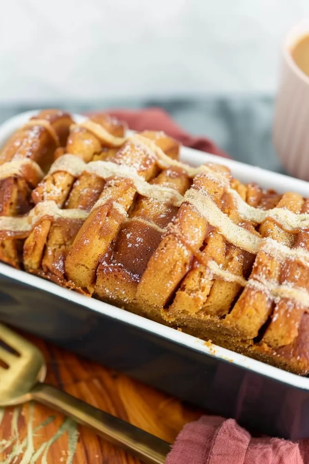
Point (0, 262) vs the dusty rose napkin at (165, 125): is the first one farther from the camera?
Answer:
no
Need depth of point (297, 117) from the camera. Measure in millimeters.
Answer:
495 mm.
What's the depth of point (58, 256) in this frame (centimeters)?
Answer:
It's 40.9 cm away.
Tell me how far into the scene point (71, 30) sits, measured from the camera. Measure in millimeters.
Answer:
It's roughly 642 mm from the lens.
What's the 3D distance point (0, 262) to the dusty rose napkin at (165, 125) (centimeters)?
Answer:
Roughly 19.8 cm.
